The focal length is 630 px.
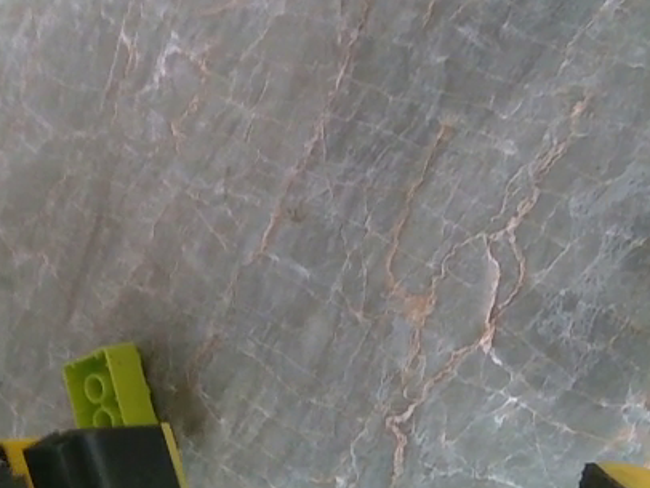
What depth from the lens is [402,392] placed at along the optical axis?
0.237 m

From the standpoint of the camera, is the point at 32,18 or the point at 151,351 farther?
the point at 32,18

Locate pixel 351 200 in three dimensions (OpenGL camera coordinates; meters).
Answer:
(0.010, 0.017, -0.248)

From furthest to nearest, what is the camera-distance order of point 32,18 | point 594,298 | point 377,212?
point 32,18 → point 377,212 → point 594,298

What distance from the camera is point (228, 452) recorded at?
10.76 inches

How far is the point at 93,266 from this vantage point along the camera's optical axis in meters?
0.311

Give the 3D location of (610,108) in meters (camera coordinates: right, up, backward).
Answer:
(0.092, 0.044, -0.207)

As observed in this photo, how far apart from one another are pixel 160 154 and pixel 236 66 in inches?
2.19

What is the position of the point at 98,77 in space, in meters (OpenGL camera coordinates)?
(-0.114, 0.084, -0.311)

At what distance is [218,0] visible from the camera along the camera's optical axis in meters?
0.277

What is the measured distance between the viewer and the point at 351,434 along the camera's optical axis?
0.247 metres

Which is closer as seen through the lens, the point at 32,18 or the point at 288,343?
the point at 288,343

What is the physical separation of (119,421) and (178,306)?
2.32 inches

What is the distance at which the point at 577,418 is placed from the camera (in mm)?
210

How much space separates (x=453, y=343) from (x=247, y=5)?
0.166 m

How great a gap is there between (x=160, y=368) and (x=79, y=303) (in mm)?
62

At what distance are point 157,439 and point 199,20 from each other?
183 millimetres

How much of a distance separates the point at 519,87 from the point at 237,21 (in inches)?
4.92

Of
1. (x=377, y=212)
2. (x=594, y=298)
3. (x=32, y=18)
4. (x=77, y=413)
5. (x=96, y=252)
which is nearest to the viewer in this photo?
(x=594, y=298)

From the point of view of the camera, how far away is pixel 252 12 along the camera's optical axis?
0.269 meters

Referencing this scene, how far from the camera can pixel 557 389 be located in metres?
0.213

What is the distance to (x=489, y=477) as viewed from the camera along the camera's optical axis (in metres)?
0.223

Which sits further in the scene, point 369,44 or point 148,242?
point 148,242
